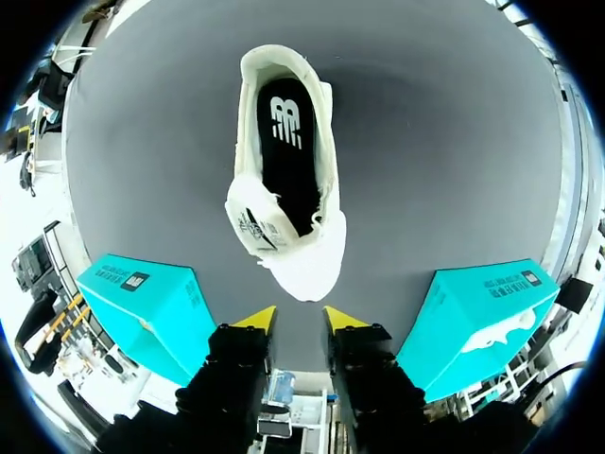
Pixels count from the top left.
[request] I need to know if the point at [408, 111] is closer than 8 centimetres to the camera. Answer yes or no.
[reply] no
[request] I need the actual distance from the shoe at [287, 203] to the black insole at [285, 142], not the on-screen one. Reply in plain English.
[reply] I get 7 centimetres.
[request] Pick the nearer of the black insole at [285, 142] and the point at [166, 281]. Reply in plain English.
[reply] The nearer one is the black insole at [285, 142].
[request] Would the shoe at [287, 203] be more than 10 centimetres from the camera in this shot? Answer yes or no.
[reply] yes
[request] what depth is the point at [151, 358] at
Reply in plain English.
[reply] Estimated at 37 centimetres.
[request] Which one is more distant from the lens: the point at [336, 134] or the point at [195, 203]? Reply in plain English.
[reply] The point at [195, 203] is farther.
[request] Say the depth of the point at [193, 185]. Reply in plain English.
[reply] About 26 centimetres from the camera.
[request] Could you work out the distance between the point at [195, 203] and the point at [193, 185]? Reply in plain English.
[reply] It comes to 3 centimetres.
